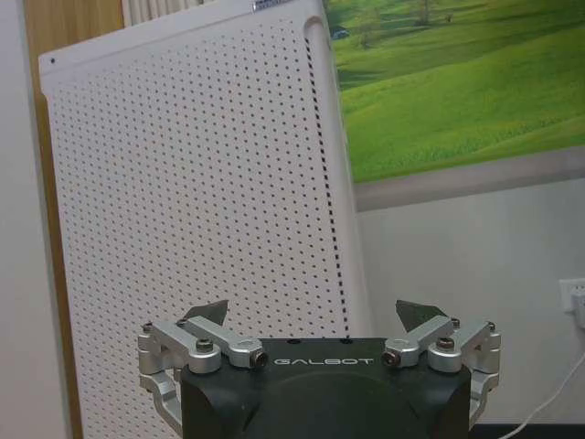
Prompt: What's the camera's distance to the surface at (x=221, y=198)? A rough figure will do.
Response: Roughly 23 inches

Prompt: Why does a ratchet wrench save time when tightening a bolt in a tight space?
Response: It lets you swing the handle back and forth without taking the wrench off the bolt.

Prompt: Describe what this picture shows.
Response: A black and silver robot gripper is in front of a tilted-looking white perforated board, with a picture of green grassy hills on the wall to the right.

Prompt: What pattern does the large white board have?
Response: It is covered in evenly spaced rows of small dark holes.

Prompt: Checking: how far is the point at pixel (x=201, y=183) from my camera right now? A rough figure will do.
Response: Roughly 24 inches

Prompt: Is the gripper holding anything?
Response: No, its fingers are apart and there is nothing between them.

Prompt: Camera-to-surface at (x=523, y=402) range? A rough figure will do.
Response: Roughly 37 inches

